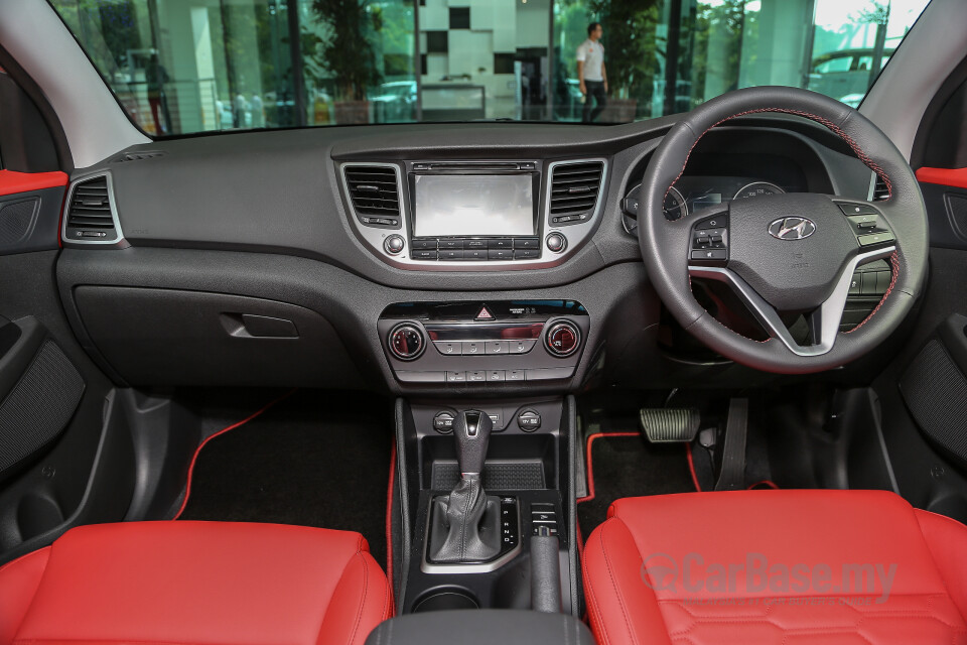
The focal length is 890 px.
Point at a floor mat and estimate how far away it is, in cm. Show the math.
Position in the image: (301, 467)
Edges: (192, 481), (388, 457)
Size in the image = sqrt((388 - 192)^2 + (481 - 457)^2) = 197 px
Physical size: about 39.8 cm
Distance from the camera = focal length * physical size / size in the image = 890 * 39.8 / 197 = 179.8 cm
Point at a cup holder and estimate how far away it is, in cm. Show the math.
Position in the image: (445, 600)
Edges: (413, 606), (474, 598)
Size in the image = sqrt((474 - 413)^2 + (606 - 598)^2) = 62 px
Physical size: about 8.5 cm
Distance from the camera = focal length * physical size / size in the image = 890 * 8.5 / 62 = 122.0 cm
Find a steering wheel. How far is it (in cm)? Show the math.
Position in the image: (785, 242)
Edges: (642, 206), (924, 276)
Size in the image = sqrt((924 - 642)^2 + (276 - 206)^2) = 291 px
Physical size: about 36.4 cm
Distance from the camera = focal length * physical size / size in the image = 890 * 36.4 / 291 = 111.3 cm
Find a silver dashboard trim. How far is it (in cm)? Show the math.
Position in the image: (404, 230)
Edges: (352, 226), (595, 224)
Size in the image = sqrt((595 - 352)^2 + (226 - 224)^2) = 243 px
Physical size: about 36.0 cm
Distance from the camera = focal length * physical size / size in the image = 890 * 36.0 / 243 = 131.9 cm
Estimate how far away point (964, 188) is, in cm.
126.8
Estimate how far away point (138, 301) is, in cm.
140.2
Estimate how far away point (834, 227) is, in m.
1.120
